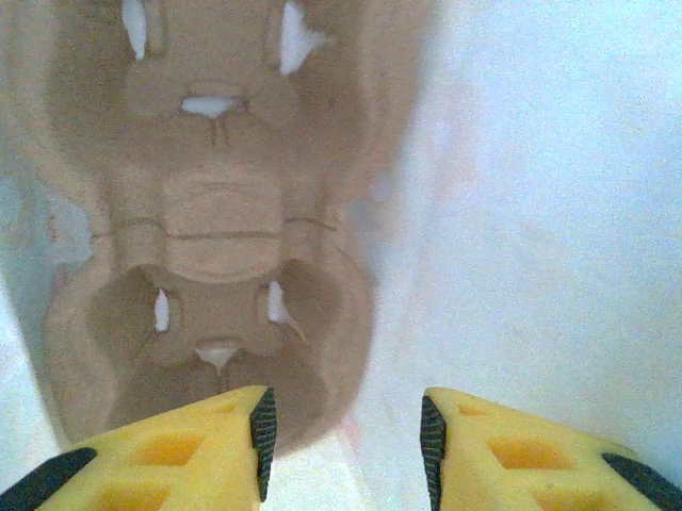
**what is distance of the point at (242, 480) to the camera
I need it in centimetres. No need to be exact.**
7cm

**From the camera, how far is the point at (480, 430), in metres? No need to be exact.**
0.07m

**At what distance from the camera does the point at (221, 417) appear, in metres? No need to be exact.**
0.07m

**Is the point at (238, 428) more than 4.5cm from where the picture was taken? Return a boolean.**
True

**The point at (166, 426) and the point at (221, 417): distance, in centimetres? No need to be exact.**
1cm

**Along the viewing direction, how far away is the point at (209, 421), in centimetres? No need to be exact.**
7cm

